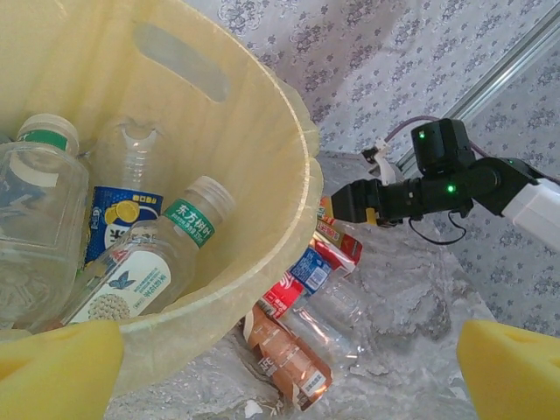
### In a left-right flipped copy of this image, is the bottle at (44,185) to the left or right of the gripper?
right

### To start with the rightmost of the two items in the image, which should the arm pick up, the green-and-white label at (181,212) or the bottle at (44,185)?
the green-and-white label

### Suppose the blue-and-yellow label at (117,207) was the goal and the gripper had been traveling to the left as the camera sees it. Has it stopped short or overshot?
stopped short

